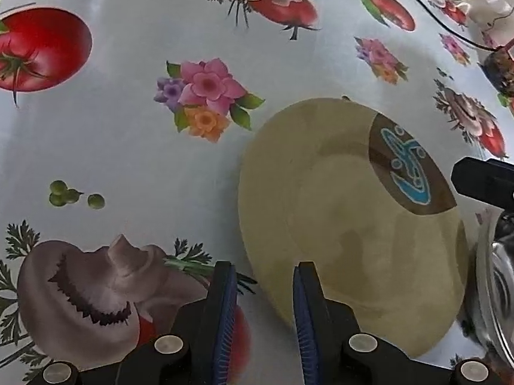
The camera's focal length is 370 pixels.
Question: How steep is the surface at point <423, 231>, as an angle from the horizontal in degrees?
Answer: 16

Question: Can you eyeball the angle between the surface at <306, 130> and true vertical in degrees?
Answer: 74

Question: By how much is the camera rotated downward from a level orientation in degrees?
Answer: 56

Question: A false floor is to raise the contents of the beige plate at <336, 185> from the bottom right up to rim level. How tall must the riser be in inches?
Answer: 0.5

